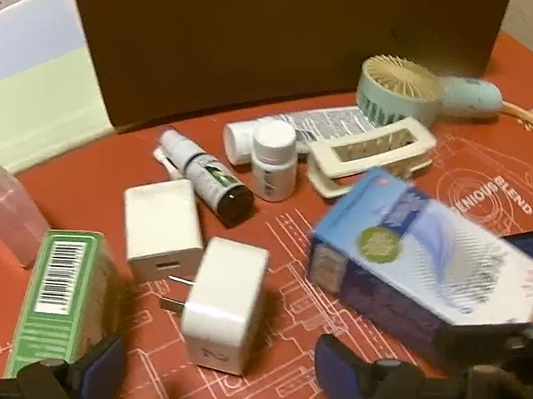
Measured from the camera, the white power cube at (162, 221) is 0.242 meters away.
The true width of the white power cube at (162, 221) is 0.041 meters.
The camera sees the small fan at (395, 90) at a depth of 0.278 meters.
